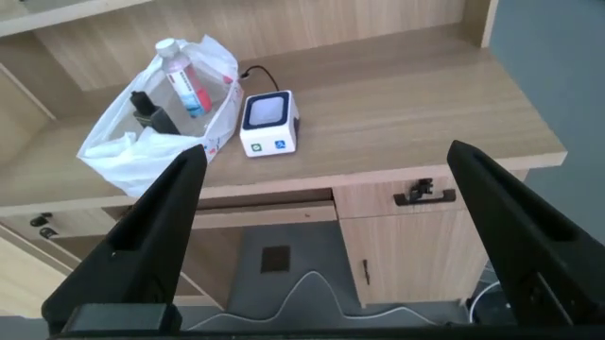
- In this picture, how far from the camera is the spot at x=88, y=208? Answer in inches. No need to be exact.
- 25 inches
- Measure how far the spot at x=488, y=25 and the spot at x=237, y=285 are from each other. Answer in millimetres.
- 1099 millimetres
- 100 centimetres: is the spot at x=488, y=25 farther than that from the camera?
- no
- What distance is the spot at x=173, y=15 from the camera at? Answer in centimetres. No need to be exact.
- 79 centimetres
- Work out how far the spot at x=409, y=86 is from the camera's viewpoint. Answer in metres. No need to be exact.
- 0.63 metres
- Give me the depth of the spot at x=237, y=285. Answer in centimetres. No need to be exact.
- 114 centimetres
